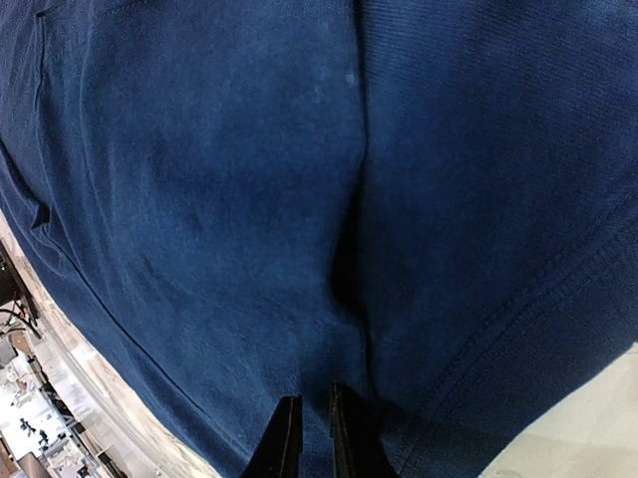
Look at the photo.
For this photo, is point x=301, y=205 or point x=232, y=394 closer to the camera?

point x=301, y=205

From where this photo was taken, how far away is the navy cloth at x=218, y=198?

approx. 8.3cm

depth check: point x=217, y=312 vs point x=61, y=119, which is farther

point x=61, y=119

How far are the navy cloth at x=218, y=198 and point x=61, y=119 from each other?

approx. 12.0cm

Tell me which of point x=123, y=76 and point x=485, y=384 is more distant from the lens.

point x=123, y=76

